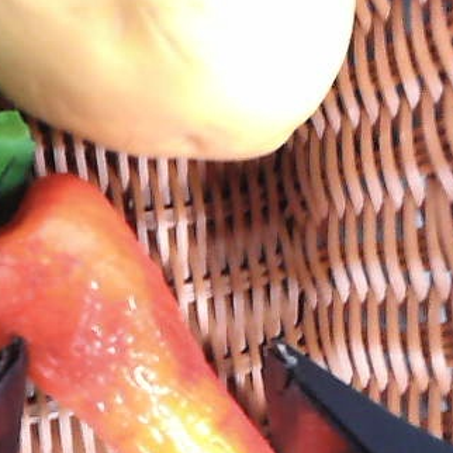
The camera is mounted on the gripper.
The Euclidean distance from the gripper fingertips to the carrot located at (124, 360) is 10 millimetres.
